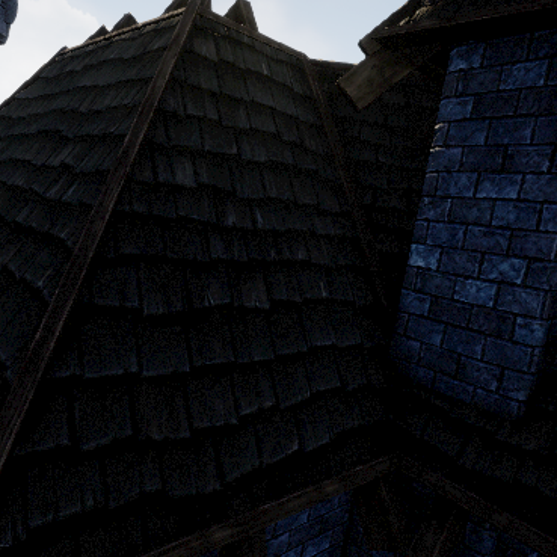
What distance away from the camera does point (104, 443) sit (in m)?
2.18

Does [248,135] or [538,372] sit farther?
[248,135]

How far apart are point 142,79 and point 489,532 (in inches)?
161

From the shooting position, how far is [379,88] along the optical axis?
376 centimetres

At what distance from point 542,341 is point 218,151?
251cm

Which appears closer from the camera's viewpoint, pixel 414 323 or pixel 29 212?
pixel 29 212

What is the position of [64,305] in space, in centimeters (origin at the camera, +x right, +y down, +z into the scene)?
(-104, 12, 221)

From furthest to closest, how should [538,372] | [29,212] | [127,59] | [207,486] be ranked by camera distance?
[127,59] → [538,372] → [29,212] → [207,486]

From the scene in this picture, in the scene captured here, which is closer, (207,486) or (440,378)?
(207,486)

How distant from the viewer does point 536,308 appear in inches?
131

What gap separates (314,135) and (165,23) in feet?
5.46

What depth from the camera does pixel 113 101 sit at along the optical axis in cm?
358

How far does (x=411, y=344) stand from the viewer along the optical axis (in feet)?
12.8

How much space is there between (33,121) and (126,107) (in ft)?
6.19

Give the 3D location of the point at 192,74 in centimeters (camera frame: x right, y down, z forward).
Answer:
(-67, -157, 356)

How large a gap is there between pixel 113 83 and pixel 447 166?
2.78m

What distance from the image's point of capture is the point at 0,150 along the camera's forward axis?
4645 millimetres

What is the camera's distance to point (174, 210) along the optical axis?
297 centimetres

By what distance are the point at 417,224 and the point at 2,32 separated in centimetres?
3603

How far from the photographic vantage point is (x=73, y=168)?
322 centimetres

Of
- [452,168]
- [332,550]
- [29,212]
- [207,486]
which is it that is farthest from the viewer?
[332,550]

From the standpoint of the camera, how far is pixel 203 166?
10.8 ft

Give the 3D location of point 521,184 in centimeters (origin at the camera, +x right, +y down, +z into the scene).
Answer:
(157, -63, 338)
